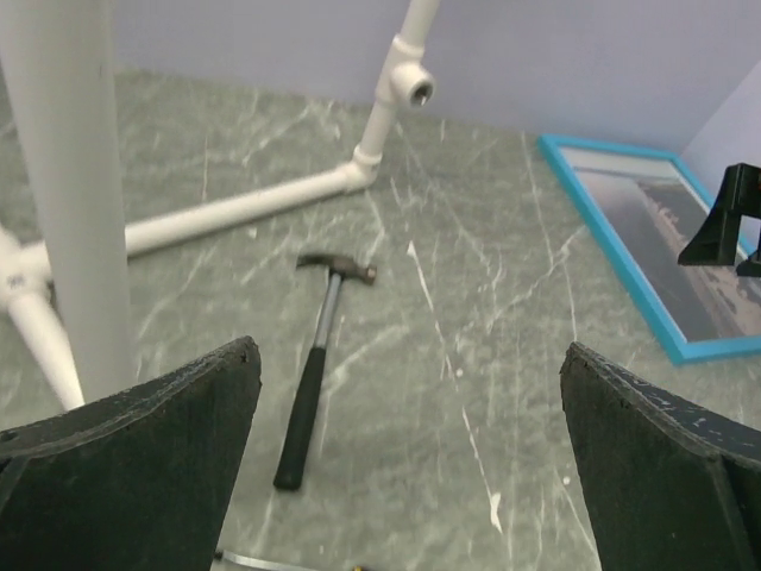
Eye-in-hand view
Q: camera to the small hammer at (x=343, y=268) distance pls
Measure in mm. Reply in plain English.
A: Roughly 526 millimeters.
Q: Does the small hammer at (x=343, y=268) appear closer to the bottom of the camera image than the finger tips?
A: No.
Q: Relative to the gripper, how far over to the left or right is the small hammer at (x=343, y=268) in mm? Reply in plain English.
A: It's 87 millimeters to the left.
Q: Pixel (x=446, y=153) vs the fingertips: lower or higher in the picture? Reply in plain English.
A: Pixel (x=446, y=153) is higher in the picture.
